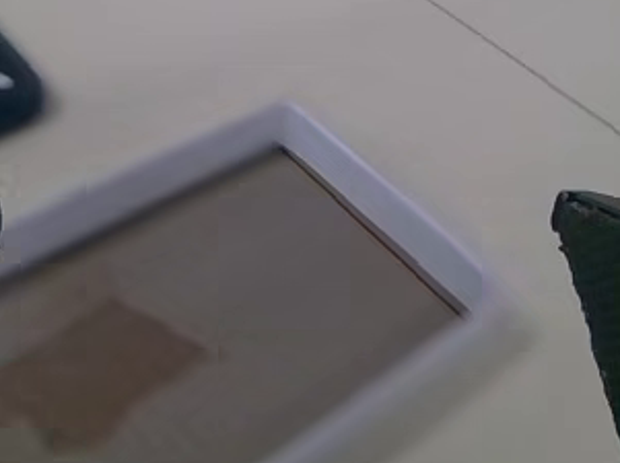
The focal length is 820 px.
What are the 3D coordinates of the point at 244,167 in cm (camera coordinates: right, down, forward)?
(-1.9, -1.8, 23.0)

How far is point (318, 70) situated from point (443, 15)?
0.188ft

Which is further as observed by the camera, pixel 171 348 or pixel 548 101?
pixel 548 101

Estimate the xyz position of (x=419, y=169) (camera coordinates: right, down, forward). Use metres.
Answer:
(0.030, -0.018, 0.236)

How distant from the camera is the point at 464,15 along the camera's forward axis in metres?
0.289

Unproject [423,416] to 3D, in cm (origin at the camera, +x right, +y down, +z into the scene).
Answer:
(2.4, 4.0, 18.6)

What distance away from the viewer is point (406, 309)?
0.205 m

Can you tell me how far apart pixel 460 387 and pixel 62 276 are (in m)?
0.099

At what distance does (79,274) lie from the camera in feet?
0.665

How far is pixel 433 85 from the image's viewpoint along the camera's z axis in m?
0.261

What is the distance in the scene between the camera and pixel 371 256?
0.215 meters

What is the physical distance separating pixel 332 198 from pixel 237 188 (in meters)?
0.026

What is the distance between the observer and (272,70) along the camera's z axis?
258 mm

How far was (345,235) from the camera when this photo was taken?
0.219m

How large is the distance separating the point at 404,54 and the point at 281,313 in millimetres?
112

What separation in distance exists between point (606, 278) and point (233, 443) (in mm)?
104

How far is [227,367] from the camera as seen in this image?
7.49 inches

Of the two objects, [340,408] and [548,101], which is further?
[548,101]

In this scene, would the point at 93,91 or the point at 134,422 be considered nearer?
the point at 134,422

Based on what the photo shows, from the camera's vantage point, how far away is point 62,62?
0.827 feet
